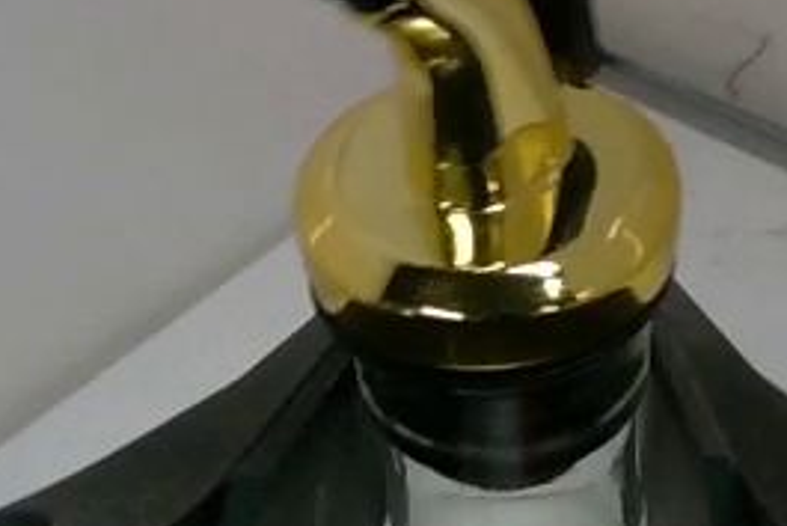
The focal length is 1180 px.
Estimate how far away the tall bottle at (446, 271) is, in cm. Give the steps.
Real size ≈ 3.2 cm
Edges: (310, 271), (669, 271)
Size in the image = 669 − 310 = 359 px
Distance = focal length × real size / size in the image = 1180 × 3.2 / 359 = 10.5 cm
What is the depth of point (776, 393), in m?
0.103
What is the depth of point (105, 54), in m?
0.438
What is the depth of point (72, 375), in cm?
47.2
